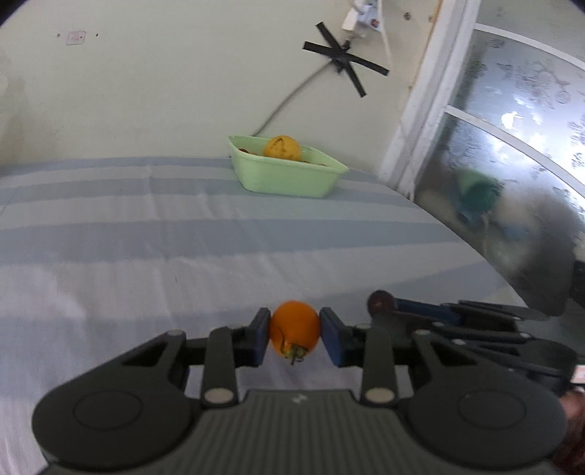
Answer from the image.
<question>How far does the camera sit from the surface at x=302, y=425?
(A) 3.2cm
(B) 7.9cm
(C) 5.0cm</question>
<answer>C</answer>
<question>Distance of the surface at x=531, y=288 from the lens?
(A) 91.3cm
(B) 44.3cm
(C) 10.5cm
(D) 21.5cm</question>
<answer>B</answer>
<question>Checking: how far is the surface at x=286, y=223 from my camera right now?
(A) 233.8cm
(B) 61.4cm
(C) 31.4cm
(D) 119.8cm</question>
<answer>C</answer>
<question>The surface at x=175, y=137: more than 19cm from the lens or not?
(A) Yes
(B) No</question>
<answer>A</answer>
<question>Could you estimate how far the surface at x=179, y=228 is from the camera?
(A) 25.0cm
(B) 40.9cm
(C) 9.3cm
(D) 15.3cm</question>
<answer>A</answer>
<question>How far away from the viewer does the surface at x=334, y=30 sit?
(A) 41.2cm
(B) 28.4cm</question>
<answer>A</answer>
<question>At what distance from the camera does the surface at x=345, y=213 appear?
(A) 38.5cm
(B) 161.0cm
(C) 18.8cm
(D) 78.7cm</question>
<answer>A</answer>
